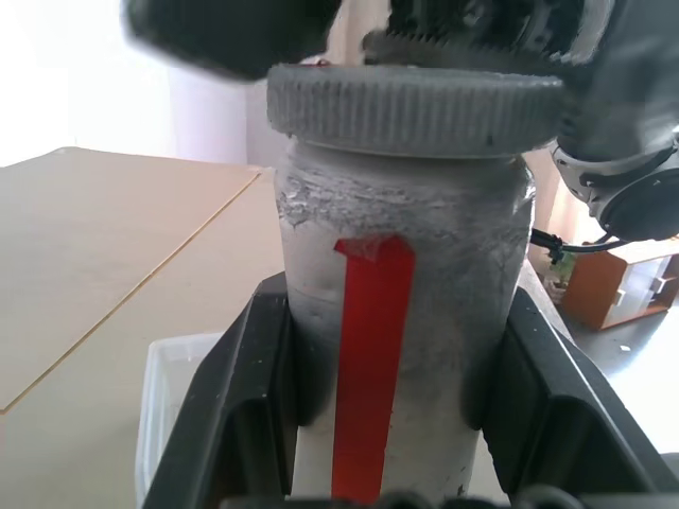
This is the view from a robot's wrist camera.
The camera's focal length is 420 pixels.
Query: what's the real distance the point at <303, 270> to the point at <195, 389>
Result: About 2.4 cm
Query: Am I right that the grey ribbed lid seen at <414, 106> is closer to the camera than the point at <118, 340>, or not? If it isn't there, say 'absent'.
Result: Yep
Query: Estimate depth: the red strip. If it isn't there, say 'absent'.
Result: About 6.4 cm
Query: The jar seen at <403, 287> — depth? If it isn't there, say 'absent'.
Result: About 5.9 cm
